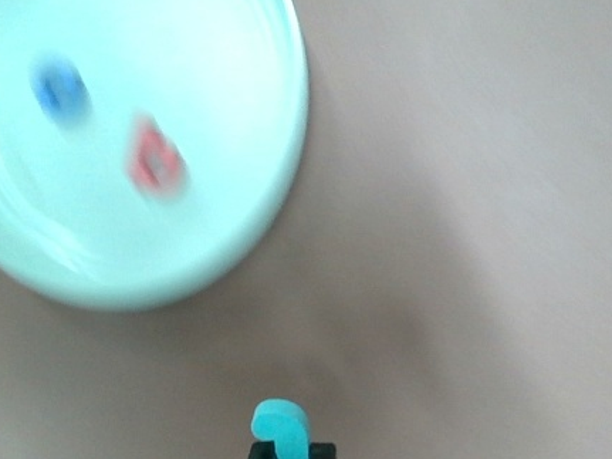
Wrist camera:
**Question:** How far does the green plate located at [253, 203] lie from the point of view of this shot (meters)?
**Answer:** That's 0.249 meters.

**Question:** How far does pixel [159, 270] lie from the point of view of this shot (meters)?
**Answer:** That's 0.262 meters.

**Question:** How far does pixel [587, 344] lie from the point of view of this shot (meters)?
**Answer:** That's 0.243 meters.

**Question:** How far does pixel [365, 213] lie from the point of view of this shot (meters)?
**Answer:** That's 0.261 meters.

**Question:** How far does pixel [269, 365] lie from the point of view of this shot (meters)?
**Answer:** That's 0.275 meters.

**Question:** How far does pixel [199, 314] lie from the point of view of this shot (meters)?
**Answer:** That's 0.281 meters.

